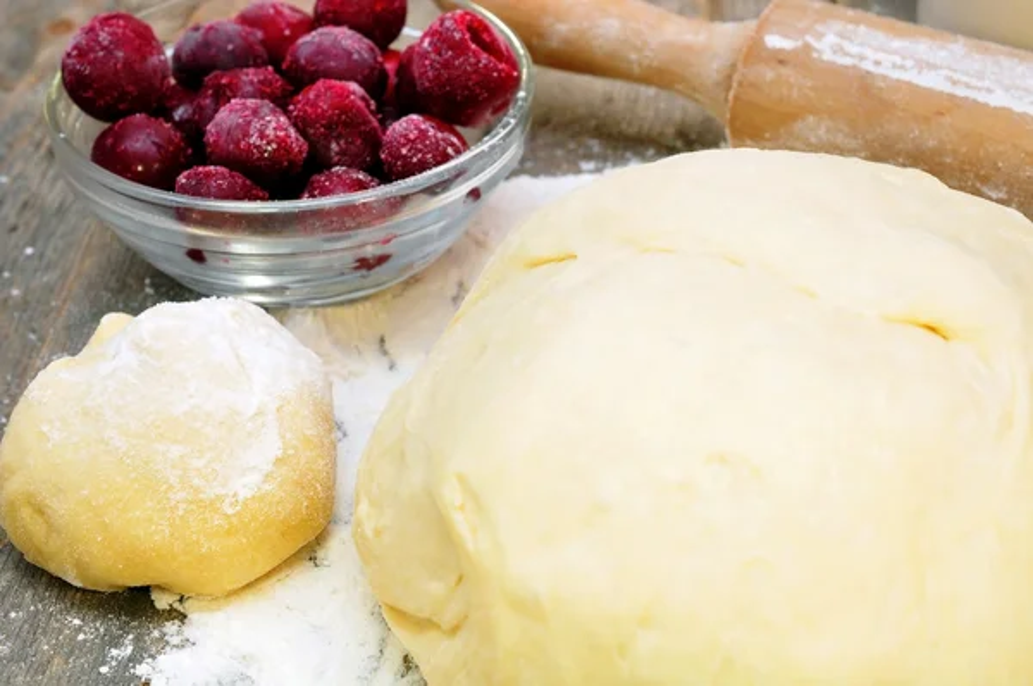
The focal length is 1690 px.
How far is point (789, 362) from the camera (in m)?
0.248
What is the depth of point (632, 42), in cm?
36.9
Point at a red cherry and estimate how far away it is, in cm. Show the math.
Location: (458, 71)
Edge pixels: (398, 78), (517, 64)
Span in the image = sqrt((517 - 398)**2 + (78 - 64)**2) = 120 px
Actual span ~ 2.3 cm
Depth = focal length * actual span / span in the image = 1690 * 2.3 / 120 = 32.4 cm
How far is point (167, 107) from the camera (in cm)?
33.0
